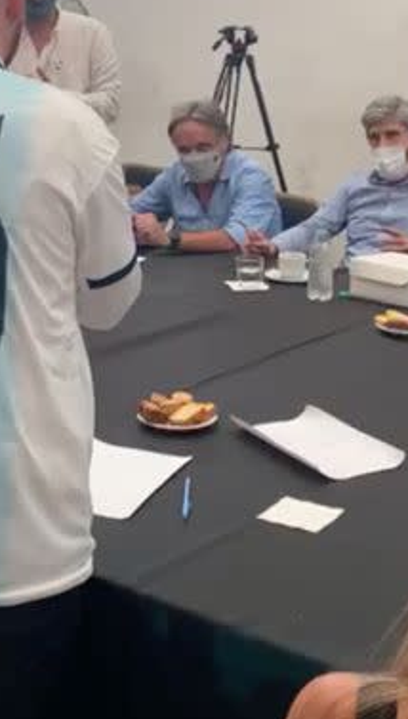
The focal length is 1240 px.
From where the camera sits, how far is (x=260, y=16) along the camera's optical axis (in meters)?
5.69

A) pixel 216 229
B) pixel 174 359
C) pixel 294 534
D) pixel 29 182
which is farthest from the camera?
pixel 216 229

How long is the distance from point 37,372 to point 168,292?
1728mm

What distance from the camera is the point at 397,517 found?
185cm

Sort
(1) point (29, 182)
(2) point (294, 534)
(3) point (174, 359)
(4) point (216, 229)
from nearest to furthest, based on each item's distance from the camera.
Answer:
(1) point (29, 182) → (2) point (294, 534) → (3) point (174, 359) → (4) point (216, 229)

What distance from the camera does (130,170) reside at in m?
4.97

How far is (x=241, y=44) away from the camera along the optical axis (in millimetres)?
5610

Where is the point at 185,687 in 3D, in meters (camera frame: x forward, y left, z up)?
(1.57, 0.02, -0.40)

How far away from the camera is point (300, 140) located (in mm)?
5726

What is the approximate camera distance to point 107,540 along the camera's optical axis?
5.73ft

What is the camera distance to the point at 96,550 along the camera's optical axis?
5.62ft

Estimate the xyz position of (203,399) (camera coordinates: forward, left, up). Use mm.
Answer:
(2353, 2, -74)

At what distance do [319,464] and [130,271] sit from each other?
1.86 ft

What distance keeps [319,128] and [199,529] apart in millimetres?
4106

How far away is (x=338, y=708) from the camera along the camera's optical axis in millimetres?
1086

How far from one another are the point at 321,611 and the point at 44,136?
67cm

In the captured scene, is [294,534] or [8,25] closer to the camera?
[8,25]

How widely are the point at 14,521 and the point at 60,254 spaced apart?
32cm

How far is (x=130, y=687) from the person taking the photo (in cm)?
163

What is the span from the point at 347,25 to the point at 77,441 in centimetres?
429

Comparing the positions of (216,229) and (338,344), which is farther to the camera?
(216,229)

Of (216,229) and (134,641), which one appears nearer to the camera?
(134,641)

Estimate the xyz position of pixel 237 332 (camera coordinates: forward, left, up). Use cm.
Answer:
(282, -8, 6)
